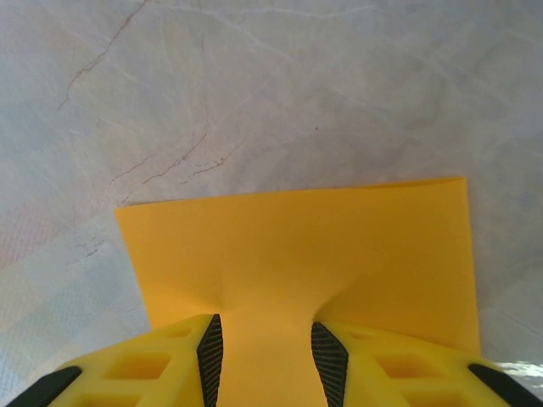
gripper-frame offset to the paper at [376, 256]	right 2.2 centimeters, then up 3.1 centimeters, then back 0.9 centimeters
